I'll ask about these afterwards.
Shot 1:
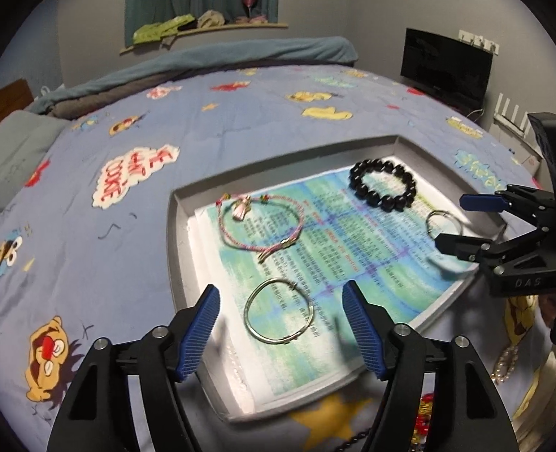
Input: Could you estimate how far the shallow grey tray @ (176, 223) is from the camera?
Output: 17.5cm
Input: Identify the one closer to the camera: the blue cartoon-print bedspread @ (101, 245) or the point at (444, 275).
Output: The point at (444, 275)
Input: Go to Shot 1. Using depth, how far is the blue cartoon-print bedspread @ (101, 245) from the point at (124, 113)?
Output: 59.0cm
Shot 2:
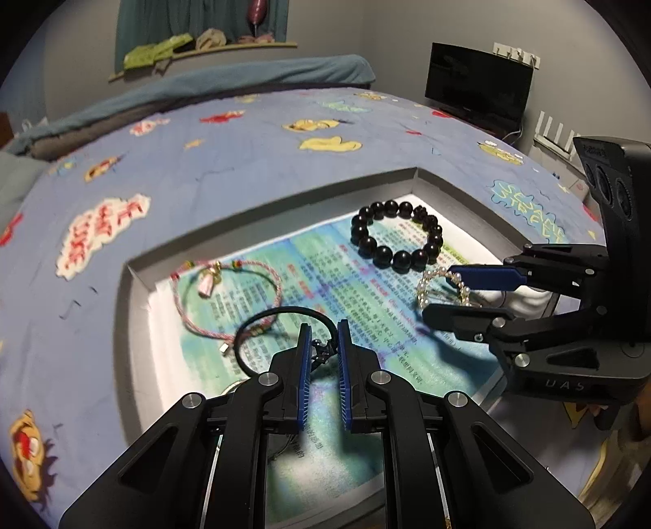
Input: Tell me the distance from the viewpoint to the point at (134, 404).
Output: 8.6cm
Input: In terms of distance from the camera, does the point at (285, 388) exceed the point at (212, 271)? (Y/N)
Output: N
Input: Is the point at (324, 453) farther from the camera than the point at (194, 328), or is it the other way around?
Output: The point at (194, 328)
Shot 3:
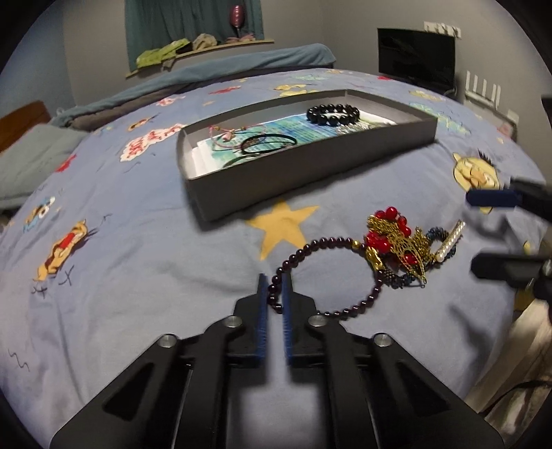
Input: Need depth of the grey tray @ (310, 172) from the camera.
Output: 15.7cm
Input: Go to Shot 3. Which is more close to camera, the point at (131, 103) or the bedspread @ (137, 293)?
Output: The bedspread @ (137, 293)
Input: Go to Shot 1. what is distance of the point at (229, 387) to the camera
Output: 10.3cm
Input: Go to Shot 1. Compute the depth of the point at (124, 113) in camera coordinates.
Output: 51.8cm
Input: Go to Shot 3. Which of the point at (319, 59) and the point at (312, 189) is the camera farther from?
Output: The point at (319, 59)
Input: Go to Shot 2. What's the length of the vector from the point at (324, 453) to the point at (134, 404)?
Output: 10.0cm
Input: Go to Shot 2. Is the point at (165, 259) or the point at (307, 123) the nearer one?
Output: The point at (165, 259)
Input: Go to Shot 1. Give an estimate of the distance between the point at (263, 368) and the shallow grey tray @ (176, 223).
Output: 13.2cm
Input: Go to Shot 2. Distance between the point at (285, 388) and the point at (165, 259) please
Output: 14.2cm
